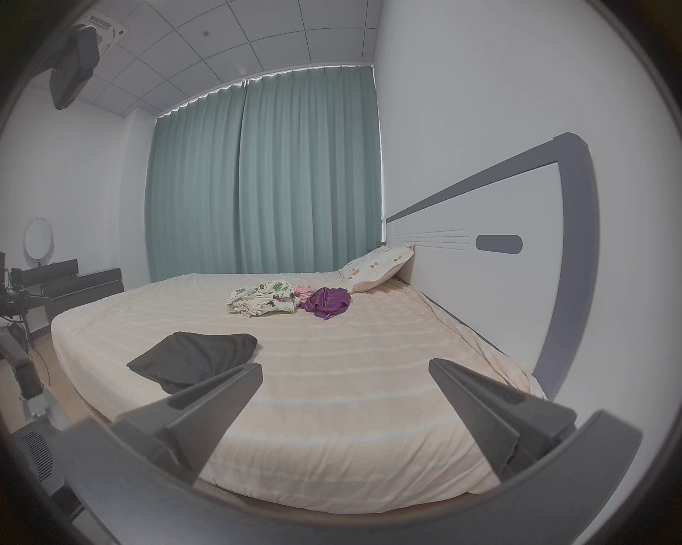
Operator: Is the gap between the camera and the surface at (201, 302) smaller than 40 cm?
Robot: no
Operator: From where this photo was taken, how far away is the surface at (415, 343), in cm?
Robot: 45.1 cm
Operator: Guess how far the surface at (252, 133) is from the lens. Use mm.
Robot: 1669 mm
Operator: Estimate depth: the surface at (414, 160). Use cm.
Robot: 84.2 cm
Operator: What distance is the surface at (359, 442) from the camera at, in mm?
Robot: 202 mm
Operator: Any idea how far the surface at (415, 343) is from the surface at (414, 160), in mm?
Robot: 899 mm
